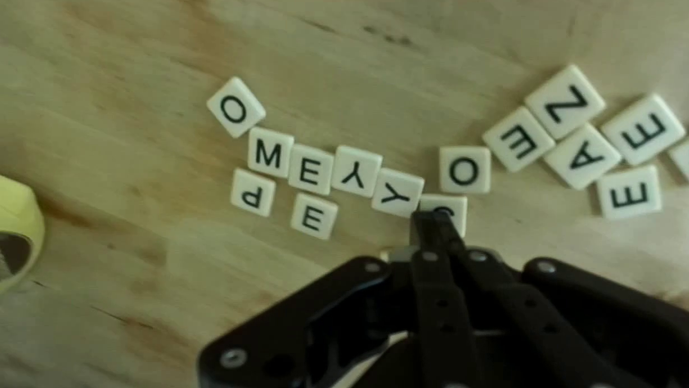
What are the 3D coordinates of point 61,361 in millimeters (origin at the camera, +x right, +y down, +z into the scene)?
(-202, 119, 298)

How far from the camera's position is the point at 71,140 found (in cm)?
20.3

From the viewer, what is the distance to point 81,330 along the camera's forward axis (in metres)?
0.27

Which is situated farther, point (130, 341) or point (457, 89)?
point (130, 341)

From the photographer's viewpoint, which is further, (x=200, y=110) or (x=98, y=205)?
(x=98, y=205)

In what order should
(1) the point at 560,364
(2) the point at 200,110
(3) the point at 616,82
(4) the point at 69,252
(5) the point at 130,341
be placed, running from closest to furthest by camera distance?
1. (1) the point at 560,364
2. (3) the point at 616,82
3. (2) the point at 200,110
4. (4) the point at 69,252
5. (5) the point at 130,341

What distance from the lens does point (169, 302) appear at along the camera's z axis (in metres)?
0.24

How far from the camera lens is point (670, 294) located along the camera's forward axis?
0.16 m

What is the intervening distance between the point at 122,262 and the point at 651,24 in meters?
0.26

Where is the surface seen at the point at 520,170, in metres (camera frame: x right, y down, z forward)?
(0.067, -0.009, 0.156)

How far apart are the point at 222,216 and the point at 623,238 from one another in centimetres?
17.3

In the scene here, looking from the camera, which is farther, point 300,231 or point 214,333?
point 214,333

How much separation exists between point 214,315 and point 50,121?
0.421 ft

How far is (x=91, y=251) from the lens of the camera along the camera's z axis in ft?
0.78

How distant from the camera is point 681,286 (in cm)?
16.0

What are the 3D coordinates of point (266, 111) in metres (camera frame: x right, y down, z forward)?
(-0.032, -0.034, 0.170)

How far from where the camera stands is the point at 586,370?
72mm

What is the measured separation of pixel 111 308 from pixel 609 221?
271mm

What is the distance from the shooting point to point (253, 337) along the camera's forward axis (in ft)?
0.30

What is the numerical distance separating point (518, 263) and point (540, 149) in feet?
0.17

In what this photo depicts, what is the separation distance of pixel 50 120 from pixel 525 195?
217 millimetres

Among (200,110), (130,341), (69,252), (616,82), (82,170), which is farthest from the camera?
(130,341)

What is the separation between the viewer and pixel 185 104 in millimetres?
178
